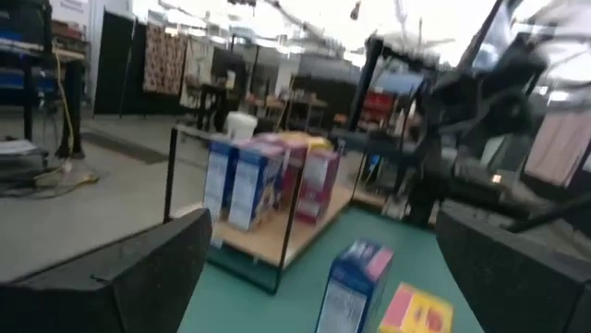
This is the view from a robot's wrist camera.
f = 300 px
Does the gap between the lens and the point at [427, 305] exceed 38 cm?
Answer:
nope
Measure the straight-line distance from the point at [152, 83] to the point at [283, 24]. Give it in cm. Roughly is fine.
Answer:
222
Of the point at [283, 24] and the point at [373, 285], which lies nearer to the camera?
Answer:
point at [373, 285]
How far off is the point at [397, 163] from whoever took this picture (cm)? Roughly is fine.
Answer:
108
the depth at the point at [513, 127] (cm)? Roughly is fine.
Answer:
41
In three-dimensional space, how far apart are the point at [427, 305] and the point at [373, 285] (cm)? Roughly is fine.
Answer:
4
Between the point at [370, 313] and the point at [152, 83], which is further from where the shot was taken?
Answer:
point at [152, 83]
